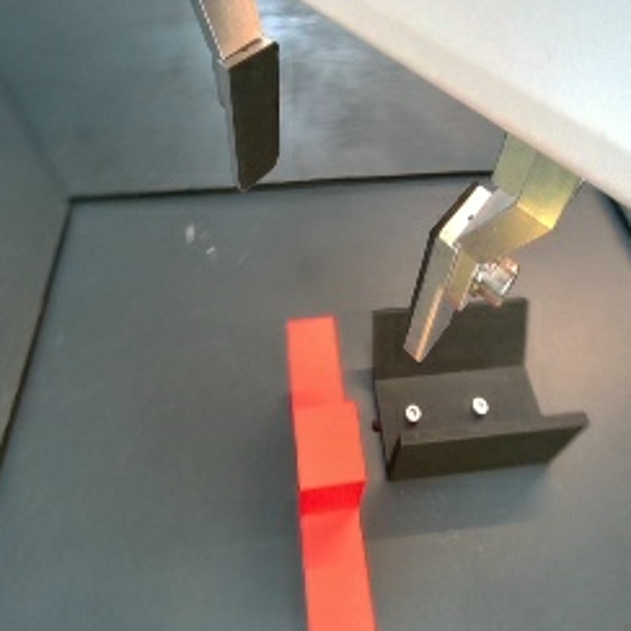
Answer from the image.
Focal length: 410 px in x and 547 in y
(1) I'd like the distance from the camera to the spot at (267,474).
Solution: 28.3 cm
(2) how far away is the spot at (446,45) from the camera in this shot
Solution: 6.9 cm
(3) Which one's further back, the spot at (109,588) or the spot at (606,352)?
Solution: The spot at (606,352)
(4) Find the depth of the spot at (184,32).
Solution: 37.9 cm
(5) What's the camera depth reading for the spot at (546,272)?
Solution: 37.0 cm
(6) What is the depth value of the spot at (327,65)?
Solution: 39.6 cm
(7) Tell me the distance between the spot at (267,474) and the spot at (546,272).
Solution: 28.2 cm
